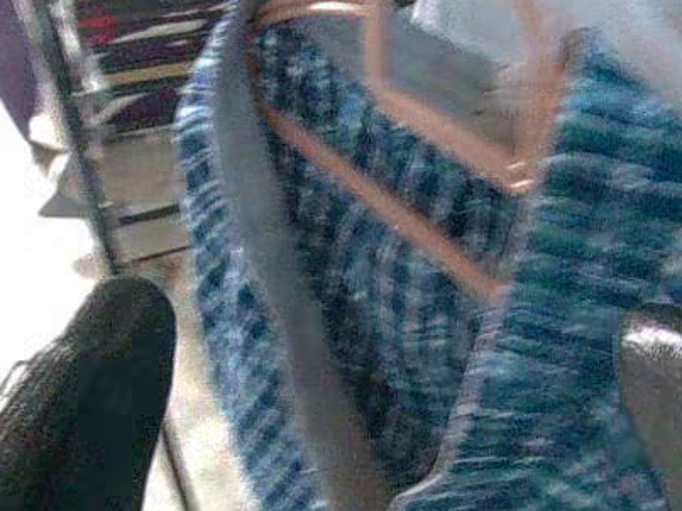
Of point 203,63 and point 665,461, the one nearer the lens is point 665,461.
Looking through the camera, point 537,418 is about 0.194m away.
Of the pair point 398,32 and point 291,459, the one farther out is point 291,459.
